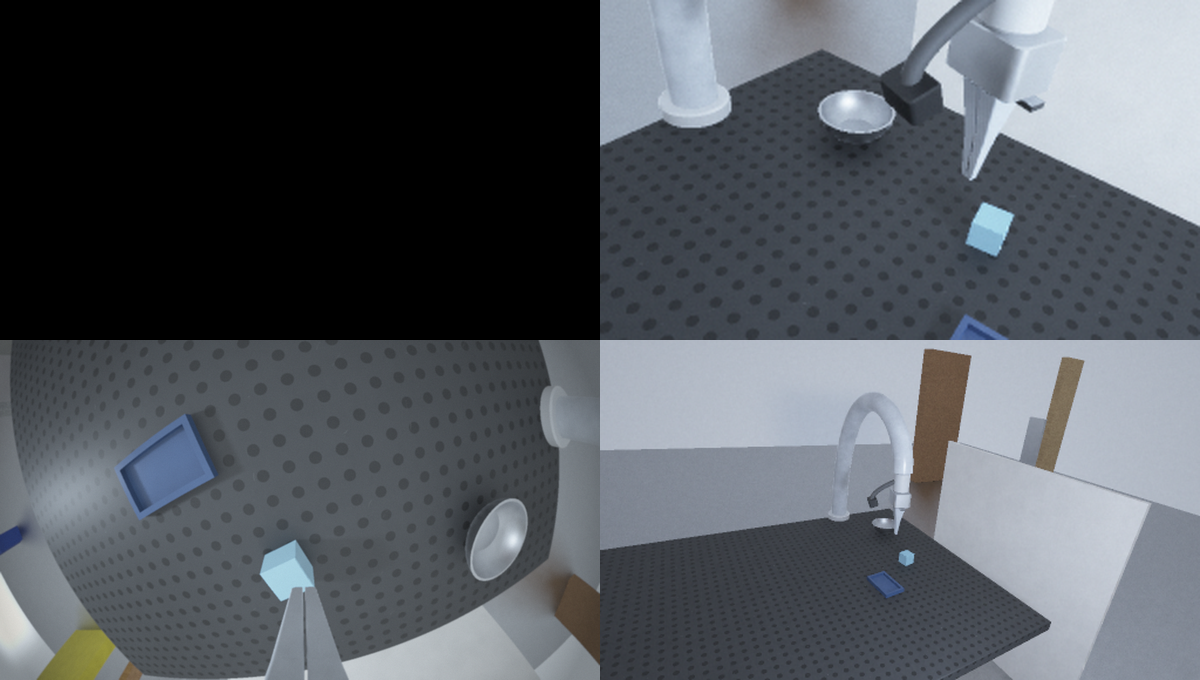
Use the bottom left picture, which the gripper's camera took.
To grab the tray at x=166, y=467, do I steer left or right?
Left.

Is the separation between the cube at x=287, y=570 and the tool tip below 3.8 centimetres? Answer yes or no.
No.

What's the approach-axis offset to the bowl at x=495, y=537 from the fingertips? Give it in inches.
Around 3.8 inches.

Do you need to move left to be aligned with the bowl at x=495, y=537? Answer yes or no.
No.

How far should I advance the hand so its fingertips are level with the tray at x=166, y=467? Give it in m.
Around 0.098 metres.

